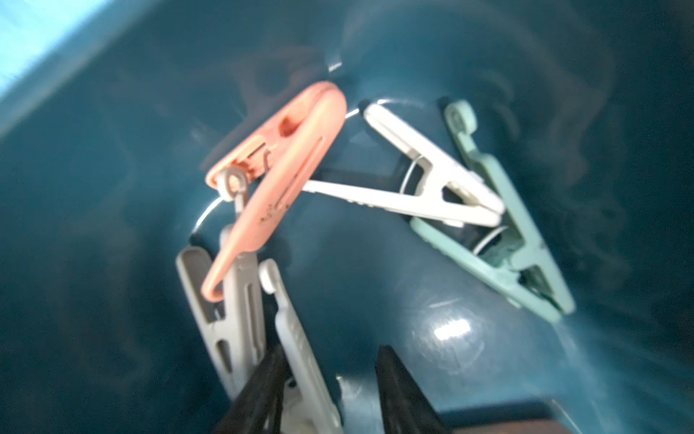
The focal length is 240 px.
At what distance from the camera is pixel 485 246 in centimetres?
8.9

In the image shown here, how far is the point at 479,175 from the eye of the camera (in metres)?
0.085

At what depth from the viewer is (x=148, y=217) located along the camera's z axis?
0.082 metres

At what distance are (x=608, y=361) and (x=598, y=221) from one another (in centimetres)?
5.5

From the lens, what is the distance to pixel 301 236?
99mm

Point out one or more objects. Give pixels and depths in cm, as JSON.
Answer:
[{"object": "pink pin", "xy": [277, 180], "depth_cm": 7.6}, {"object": "green pin", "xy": [507, 233], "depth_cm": 8.5}, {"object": "grey pin", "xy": [225, 319], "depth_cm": 8.2}, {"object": "white pin", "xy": [434, 191], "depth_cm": 8.3}, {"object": "pale clothespin", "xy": [292, 331], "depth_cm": 9.4}, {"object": "teal tub", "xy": [113, 225], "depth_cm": 7.3}]

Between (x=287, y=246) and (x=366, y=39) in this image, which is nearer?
(x=366, y=39)

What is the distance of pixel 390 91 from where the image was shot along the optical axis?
0.283 ft

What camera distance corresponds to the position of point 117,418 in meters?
0.073

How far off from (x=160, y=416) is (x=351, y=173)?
0.341ft

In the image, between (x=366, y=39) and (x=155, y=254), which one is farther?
(x=155, y=254)

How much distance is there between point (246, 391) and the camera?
2.69 inches

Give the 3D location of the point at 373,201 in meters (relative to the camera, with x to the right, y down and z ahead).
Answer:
(0.014, -0.005, 0.087)

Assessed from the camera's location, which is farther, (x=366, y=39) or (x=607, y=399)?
(x=607, y=399)

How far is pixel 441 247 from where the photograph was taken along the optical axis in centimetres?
8.6

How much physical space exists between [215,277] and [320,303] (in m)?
0.042

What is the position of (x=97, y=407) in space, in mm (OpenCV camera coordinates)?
(-69, 51, 70)

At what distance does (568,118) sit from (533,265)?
4.5 centimetres
